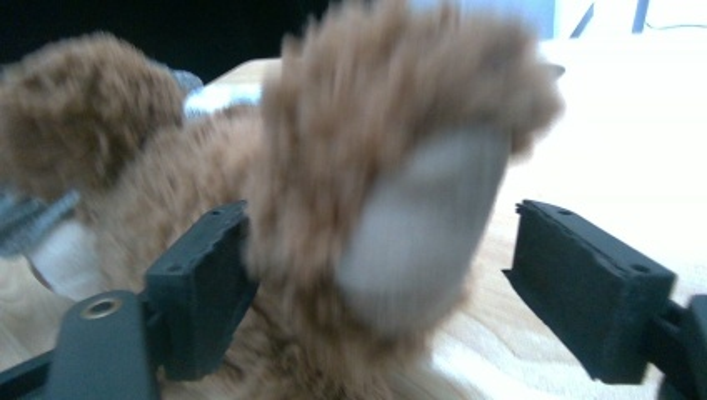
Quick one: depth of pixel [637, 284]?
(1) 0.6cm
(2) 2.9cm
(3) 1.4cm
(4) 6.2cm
4
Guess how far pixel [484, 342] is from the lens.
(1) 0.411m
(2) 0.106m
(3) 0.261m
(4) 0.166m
4
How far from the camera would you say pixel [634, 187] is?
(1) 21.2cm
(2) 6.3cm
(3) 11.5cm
1
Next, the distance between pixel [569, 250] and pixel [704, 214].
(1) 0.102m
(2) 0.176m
2
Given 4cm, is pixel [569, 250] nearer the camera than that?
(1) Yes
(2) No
2
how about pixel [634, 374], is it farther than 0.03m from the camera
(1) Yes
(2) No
1
